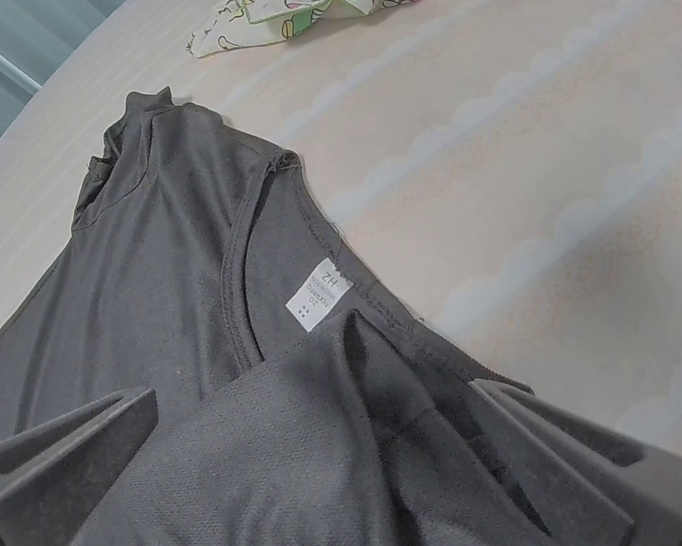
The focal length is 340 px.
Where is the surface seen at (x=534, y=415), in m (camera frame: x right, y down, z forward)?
(0.047, 0.035, 0.076)

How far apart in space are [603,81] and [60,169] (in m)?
0.59

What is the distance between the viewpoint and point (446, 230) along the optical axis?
0.15 meters

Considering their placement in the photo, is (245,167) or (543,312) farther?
(245,167)

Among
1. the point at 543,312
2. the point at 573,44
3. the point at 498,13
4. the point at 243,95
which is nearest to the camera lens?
the point at 543,312

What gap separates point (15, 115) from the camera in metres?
1.05

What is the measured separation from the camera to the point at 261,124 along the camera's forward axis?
222 mm

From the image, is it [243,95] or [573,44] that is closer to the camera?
[573,44]

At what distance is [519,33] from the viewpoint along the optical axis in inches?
6.52

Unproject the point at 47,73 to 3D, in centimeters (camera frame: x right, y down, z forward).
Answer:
(-127.7, -83.4, 99.4)

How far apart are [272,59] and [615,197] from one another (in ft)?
0.85

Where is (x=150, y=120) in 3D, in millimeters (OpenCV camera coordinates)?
(-154, -121, 232)

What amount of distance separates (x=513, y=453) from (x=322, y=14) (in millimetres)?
295

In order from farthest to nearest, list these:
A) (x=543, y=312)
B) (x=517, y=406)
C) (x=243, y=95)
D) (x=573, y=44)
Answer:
(x=243, y=95), (x=573, y=44), (x=543, y=312), (x=517, y=406)

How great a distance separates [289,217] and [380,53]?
0.428ft

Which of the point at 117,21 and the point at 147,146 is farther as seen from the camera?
the point at 117,21

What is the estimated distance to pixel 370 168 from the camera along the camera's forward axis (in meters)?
0.18

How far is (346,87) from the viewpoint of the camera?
203 millimetres

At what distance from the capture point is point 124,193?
9.90 inches

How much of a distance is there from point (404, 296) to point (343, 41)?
195 mm

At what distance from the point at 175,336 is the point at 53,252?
245 millimetres

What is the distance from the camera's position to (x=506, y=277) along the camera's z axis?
0.14m

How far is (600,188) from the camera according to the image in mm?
129
